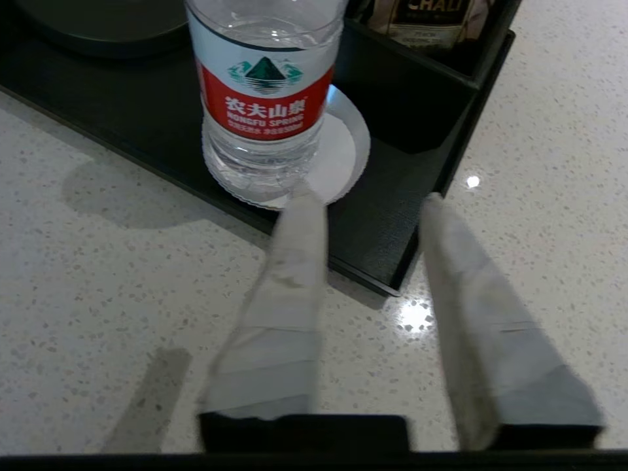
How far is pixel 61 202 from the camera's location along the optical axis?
0.753 ft

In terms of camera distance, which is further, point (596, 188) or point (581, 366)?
point (596, 188)

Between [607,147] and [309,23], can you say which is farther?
[607,147]

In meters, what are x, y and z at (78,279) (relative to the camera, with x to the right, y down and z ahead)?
(-0.117, 0.022, 0.215)

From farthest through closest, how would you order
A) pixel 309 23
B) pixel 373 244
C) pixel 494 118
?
pixel 494 118, pixel 373 244, pixel 309 23

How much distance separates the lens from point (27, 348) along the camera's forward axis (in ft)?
0.659

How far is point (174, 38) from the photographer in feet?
0.875

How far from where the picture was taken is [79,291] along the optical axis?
0.700ft

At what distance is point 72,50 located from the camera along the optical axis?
26.3 cm

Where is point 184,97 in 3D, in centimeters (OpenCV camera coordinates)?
(-7.8, -8.3, 26.1)

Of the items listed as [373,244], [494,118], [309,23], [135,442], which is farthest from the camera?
[494,118]

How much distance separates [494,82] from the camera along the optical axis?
11.33 inches

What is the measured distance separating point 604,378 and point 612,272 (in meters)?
0.067

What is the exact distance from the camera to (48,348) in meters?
0.202

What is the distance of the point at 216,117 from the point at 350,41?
0.100 m

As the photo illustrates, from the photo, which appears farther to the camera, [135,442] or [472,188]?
[472,188]

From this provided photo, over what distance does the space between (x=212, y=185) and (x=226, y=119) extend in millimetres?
68

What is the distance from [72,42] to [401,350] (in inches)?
10.31

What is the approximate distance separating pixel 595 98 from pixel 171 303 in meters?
0.330

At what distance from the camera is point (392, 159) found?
0.262m

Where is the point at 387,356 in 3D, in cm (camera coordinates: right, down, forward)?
(3.9, 6.4, 22.0)

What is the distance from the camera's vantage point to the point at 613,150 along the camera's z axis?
0.951ft

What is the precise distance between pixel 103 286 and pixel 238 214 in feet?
0.248
